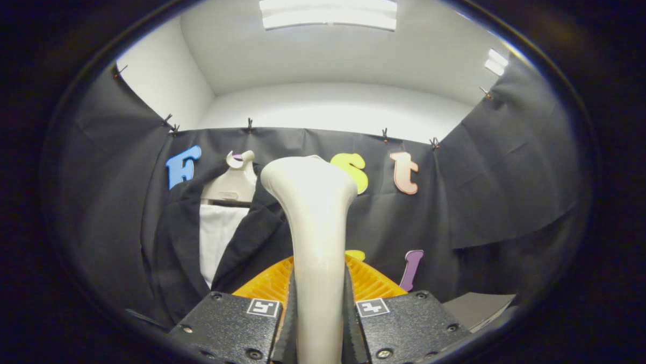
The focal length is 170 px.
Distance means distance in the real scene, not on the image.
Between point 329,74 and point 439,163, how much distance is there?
147.2 centimetres

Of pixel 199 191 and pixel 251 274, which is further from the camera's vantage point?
pixel 199 191

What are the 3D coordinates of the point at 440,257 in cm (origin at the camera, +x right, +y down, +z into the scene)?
(63.2, 45.6, 68.1)

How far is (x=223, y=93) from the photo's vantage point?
1642 mm

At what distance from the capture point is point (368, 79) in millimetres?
1490

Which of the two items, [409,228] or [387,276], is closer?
[387,276]

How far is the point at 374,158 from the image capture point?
2.966 feet

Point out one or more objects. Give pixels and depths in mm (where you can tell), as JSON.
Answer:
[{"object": "cream-white garment steamer", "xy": [316, 243]}, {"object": "pale hanger", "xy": [232, 184]}, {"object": "orange ribbed basket", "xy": [375, 280], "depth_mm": 86}, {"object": "white shirt", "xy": [217, 239], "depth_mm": 251}, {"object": "dark jacket", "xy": [245, 238], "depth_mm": 242}]

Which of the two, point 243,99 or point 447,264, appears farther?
point 243,99

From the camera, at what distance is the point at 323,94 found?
1456mm

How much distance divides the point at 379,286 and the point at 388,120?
54.54 inches

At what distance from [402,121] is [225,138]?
128.1 centimetres

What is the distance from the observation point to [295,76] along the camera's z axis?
60.11 inches

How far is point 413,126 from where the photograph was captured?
1.173 metres

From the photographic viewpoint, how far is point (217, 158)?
32.37 inches

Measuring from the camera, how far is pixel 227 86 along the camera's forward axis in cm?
155.6

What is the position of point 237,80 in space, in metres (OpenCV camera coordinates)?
(-0.999, -1.370, 1.490)

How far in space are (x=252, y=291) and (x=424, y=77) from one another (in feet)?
7.014
